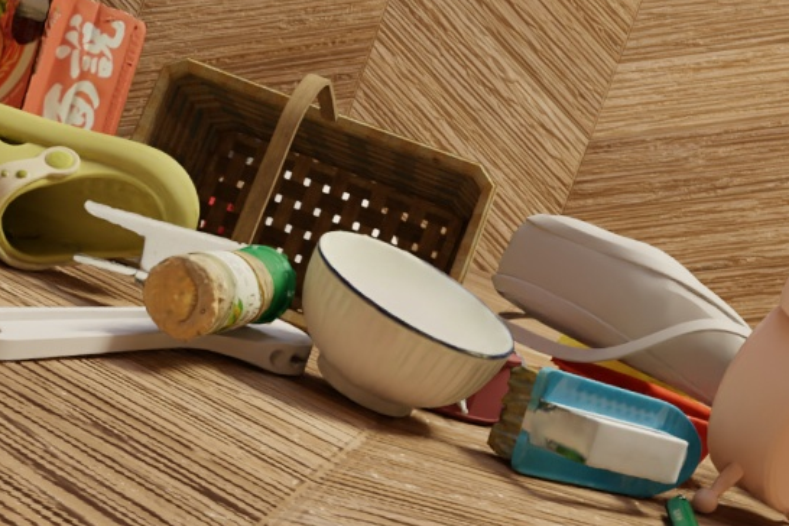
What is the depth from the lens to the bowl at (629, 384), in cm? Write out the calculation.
Edge pixels: (557, 358), (707, 454)
Physical size across the line of sight ≈ 11.7 cm
Size in pixels = √((707 − 557)² + (454 − 358)²) = 178 px
Focal length ≈ 1330 px
Depth = focal length × physical size ÷ size in pixels = 1330 × 11.7 ÷ 178 = 87.4 cm
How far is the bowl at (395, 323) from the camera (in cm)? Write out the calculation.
Edge pixels: (308, 261), (500, 372)
Physical size across the line of sight ≈ 11.8 cm
Size in pixels = √((500 − 308)² + (372 − 261)²) = 222 px
Depth = focal length × physical size ÷ size in pixels = 1330 × 11.8 ÷ 222 = 70.7 cm
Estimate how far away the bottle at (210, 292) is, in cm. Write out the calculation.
Edge pixels: (144, 305), (296, 274)
Physical size across the line of sight ≈ 7.5 cm
Size in pixels = √((296 − 144)² + (305 − 274)²) = 155 px
Depth = focal length × physical size ÷ size in pixels = 1330 × 7.5 ÷ 155 = 64.4 cm
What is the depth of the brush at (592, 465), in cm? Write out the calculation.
Edge pixels: (504, 404), (700, 461)
Physical size across the line of sight ≈ 10.9 cm
Size in pixels = √((700 − 504)² + (461 − 404)²) = 204 px
Depth = focal length × physical size ÷ size in pixels = 1330 × 10.9 ÷ 204 = 71.1 cm
